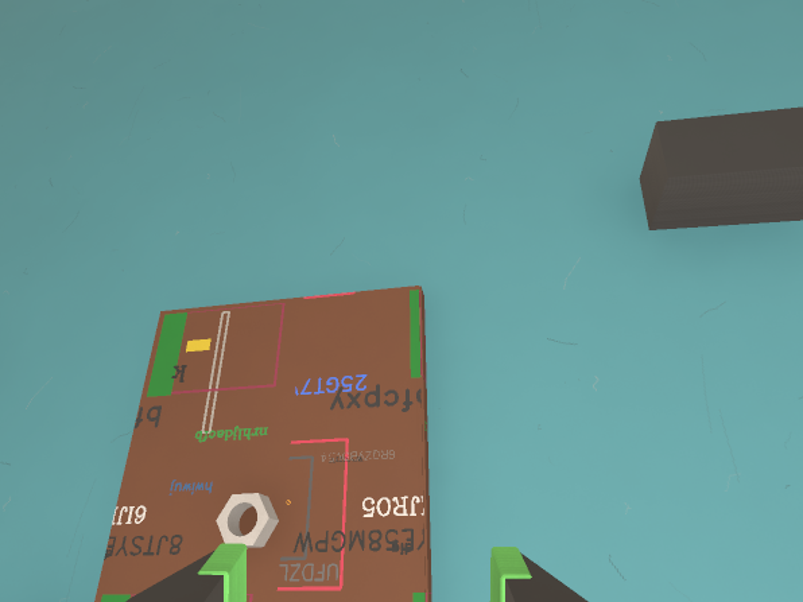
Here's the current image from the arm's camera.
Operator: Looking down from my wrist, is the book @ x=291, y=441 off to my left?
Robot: yes
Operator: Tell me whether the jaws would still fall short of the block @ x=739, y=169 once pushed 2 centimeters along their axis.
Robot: yes
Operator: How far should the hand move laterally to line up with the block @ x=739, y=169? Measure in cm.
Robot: right: 14.8 centimeters
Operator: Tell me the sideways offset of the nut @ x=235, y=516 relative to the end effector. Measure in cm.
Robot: left: 5.8 centimeters
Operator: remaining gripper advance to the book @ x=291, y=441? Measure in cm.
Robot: approx. 7.0 centimeters
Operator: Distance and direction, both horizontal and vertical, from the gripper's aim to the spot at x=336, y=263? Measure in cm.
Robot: left: 2.5 centimeters, up: 10.4 centimeters
